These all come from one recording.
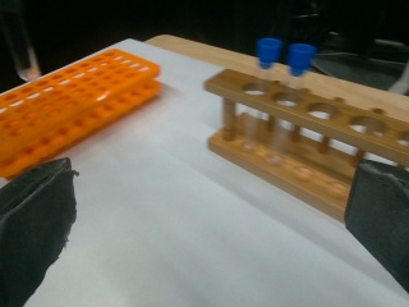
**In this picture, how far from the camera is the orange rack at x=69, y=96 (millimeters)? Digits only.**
336

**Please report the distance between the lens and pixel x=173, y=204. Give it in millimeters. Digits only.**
264

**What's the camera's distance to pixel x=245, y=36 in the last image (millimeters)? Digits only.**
1551

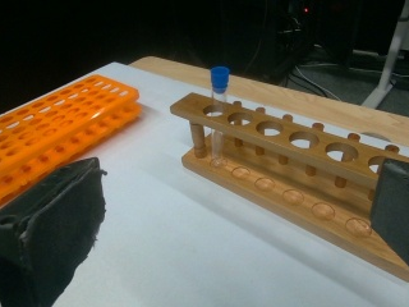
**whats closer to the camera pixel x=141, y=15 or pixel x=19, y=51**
pixel x=19, y=51

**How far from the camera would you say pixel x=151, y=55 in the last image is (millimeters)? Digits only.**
1576

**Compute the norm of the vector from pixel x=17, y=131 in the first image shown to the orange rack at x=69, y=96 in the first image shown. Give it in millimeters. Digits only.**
75

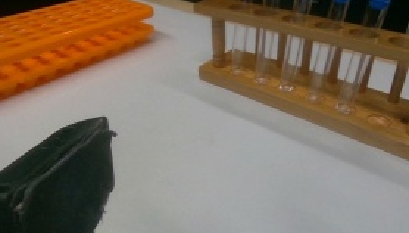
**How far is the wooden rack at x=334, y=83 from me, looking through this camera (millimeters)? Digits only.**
311

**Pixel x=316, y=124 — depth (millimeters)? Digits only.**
283

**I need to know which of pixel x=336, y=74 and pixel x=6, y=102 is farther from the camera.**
pixel x=6, y=102

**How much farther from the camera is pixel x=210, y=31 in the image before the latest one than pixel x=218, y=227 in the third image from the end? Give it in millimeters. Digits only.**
1283

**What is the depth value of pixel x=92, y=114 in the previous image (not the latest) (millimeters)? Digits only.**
370

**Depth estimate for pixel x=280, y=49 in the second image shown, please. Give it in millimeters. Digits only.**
1655

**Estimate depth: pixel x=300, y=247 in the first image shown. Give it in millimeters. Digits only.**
226

